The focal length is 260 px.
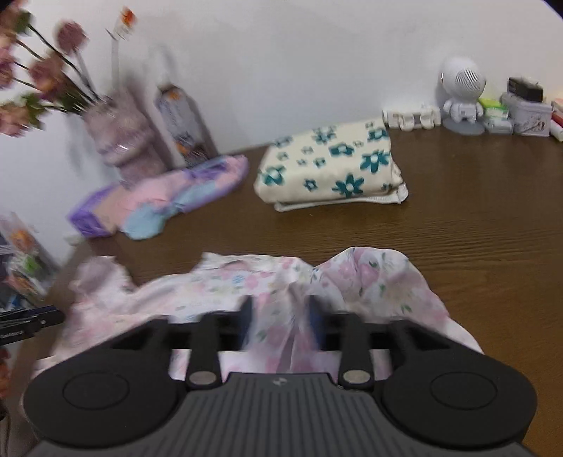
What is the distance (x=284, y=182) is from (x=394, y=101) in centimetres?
30.5

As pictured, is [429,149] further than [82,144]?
No

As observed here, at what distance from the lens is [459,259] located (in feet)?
0.656

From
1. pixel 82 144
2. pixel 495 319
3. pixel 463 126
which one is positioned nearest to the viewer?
pixel 495 319

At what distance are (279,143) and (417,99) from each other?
289mm

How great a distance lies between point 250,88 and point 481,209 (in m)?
0.437

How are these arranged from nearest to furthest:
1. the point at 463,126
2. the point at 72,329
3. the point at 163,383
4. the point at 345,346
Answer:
the point at 163,383
the point at 345,346
the point at 72,329
the point at 463,126

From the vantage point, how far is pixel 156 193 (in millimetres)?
431

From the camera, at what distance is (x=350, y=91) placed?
0.414m

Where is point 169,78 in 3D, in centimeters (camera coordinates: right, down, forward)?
(-23.3, -33.4, 44.1)

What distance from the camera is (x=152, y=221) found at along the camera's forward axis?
0.396 meters

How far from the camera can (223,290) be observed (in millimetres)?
230

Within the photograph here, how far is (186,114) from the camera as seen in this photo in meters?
0.441

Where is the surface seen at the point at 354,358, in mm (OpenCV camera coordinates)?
(20, 32, 64)

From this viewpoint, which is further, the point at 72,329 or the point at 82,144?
the point at 82,144

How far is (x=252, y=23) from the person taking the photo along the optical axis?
34.8 centimetres

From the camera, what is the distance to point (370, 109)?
1.410 feet

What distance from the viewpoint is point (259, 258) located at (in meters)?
0.254

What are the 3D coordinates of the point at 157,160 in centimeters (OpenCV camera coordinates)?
(-28.2, -17.7, 53.7)

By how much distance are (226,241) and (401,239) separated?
201 millimetres

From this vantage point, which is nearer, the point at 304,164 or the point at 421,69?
the point at 304,164

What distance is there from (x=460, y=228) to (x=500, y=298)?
0.088 m

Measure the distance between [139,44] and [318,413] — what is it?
64.0 cm
